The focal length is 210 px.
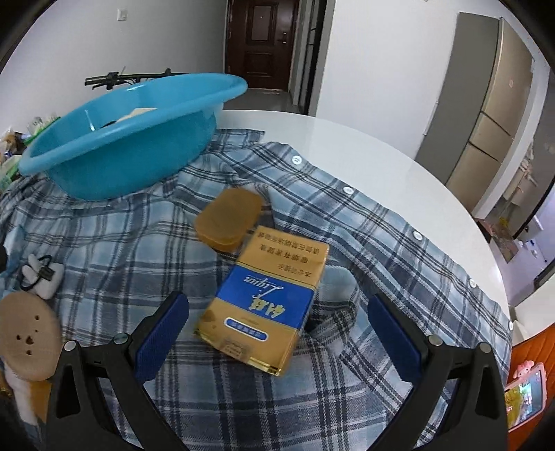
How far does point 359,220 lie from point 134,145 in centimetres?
23.1

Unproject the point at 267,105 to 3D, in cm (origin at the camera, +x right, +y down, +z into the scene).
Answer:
(-12.3, -178.2, 264.4)

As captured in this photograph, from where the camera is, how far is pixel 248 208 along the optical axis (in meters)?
0.181

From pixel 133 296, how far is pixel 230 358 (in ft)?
0.281

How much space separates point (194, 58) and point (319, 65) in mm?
1611

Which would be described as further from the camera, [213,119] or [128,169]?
[213,119]

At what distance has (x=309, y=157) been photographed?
291mm

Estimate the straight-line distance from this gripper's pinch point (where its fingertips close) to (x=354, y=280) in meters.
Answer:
0.053

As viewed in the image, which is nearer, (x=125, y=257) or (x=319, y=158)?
(x=125, y=257)

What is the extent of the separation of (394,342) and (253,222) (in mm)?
135

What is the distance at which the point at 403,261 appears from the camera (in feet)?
0.586

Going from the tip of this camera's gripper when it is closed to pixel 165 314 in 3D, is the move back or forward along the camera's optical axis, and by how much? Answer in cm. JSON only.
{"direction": "back", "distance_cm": 5.0}

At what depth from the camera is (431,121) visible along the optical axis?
119.5 centimetres

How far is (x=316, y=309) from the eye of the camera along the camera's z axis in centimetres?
13.5

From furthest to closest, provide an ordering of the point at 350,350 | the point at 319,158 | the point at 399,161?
the point at 399,161, the point at 319,158, the point at 350,350

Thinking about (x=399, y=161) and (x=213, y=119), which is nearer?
(x=213, y=119)

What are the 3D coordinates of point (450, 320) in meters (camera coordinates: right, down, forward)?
(0.164, 0.083, 0.138)

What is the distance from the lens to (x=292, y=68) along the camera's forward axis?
9.548ft

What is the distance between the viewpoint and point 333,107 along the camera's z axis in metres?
1.278

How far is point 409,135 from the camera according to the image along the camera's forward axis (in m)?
1.358

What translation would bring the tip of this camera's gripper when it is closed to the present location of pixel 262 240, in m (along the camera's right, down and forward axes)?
(-0.011, -0.031, 0.012)

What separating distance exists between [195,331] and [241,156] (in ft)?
0.725

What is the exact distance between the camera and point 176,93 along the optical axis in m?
0.312

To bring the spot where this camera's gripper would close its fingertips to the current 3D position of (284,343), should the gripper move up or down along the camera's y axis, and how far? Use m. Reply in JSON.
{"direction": "down", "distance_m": 0.019}

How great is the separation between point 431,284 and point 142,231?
275 mm

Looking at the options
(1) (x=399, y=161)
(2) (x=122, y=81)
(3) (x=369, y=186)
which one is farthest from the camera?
(2) (x=122, y=81)

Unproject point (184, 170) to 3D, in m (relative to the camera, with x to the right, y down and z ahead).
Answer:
(-0.114, -0.077, 0.240)
